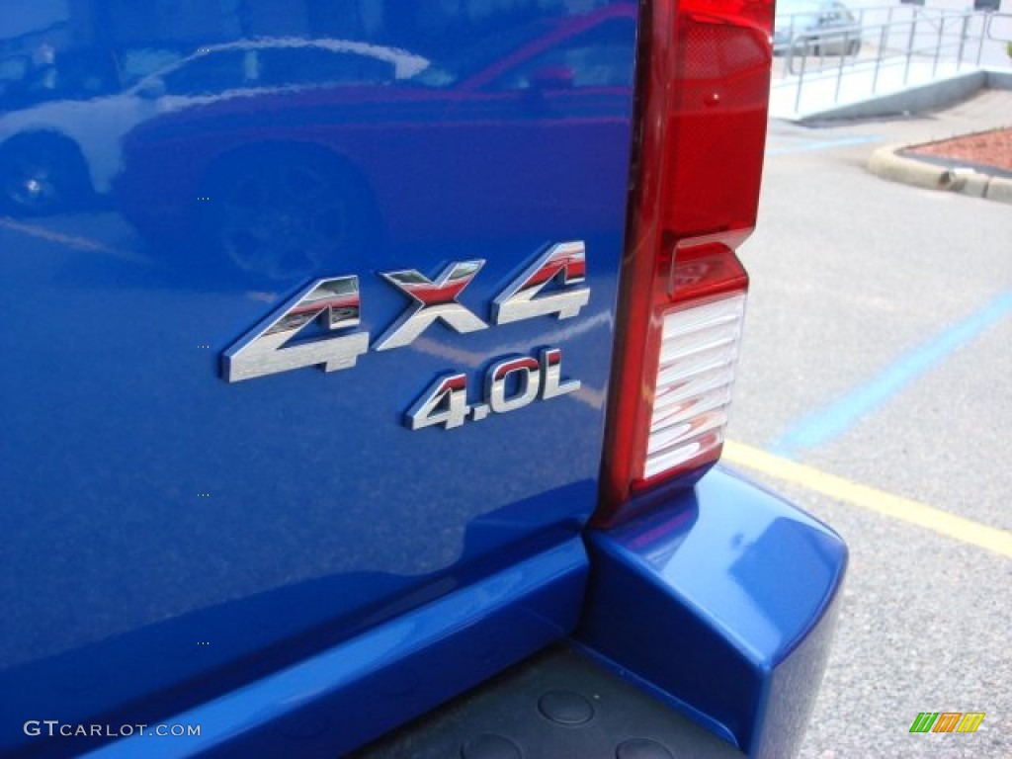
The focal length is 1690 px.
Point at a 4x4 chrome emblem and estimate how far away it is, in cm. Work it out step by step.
Pixel: (413, 323)
Endpoints: (224, 353), (583, 275)
Size in the image = √((583 - 224)² + (353 - 275)²) = 367 px
Actual size ≈ 21.7 cm
Distance from the camera = focal length × actual size / size in the image = 1690 × 21.7 / 367 = 99.9 cm
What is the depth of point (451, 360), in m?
1.056
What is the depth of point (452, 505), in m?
1.106
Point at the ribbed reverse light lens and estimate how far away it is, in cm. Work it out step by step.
Pixel: (693, 382)
Endpoints: (669, 469), (719, 299)
Size in the image = √((719 - 669)² + (469 - 299)²) = 177 px
Actual size ≈ 12.9 cm
Distance from the camera = focal length × actual size / size in the image = 1690 × 12.9 / 177 = 123.2 cm
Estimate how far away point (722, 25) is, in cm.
111.6
